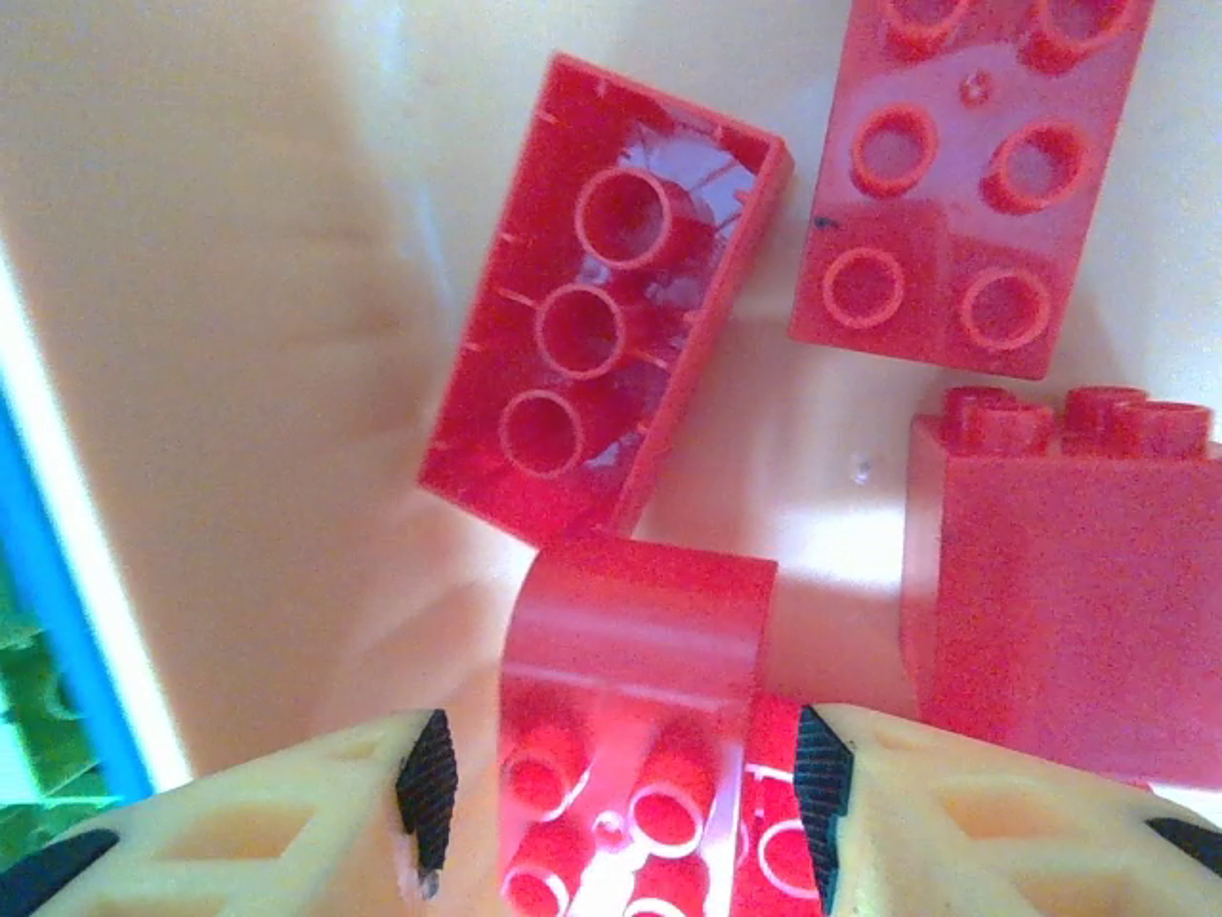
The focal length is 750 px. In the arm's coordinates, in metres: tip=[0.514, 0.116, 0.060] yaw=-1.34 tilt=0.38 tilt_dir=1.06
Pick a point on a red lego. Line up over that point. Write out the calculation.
Red lego: at (631, 660)
Spot straight below the gripper: (626, 742)
Error right in the picture ≈ 0.001 m
Error up in the picture ≈ 0.011 m
Picture right, in the arm's axes = (cos(yaw), sin(yaw)) = (cos(-1.34), sin(-1.34)) = (0.229, -0.973)
Picture up, in the arm's axes = (-sin(yaw), cos(yaw)) = (0.973, 0.229)
Move = error right × picture right + error up × picture up = 0.001 × (0.229, -0.973) + 0.011 × (0.973, 0.229) = (0.011, 0.002) m
New position = tip + move = (0.514, 0.116) + (0.011, 0.002) = (0.525, 0.118) m
Length of the move = √(0.011² + 0.002²) = 0.011 m
Lined up before moving (within 0.02 m)? 0.011 < 0.02, so yes
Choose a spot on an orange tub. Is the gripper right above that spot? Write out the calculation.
Orange tub: at (231, 383)
Spot straight below the gripper: (626, 742)
Error right in the picture ≈ -0.055 m
Error up in the picture ≈ 0.045 m
Picture right, in the arm's axes = (cos(yaw), sin(yaw)) = (cos(-1.34), sin(-1.34)) = (0.229, -0.973)
Picture up, in the arm's axes = (-sin(yaw), cos(yaw)) = (0.973, 0.229)
Move = error right × picture right + error up × picture up = -0.055 × (0.229, -0.973) + 0.045 × (0.973, 0.229) = (0.031, 0.064) m
New position = tip + move = (0.514, 0.116) + (0.031, 0.064) = (0.545, 0.180) m
Length of the move = √(0.031² + 0.064²) = 0.071 m
Lined up (within 0.02 m)? 0.071 ≥ 0.02, so no
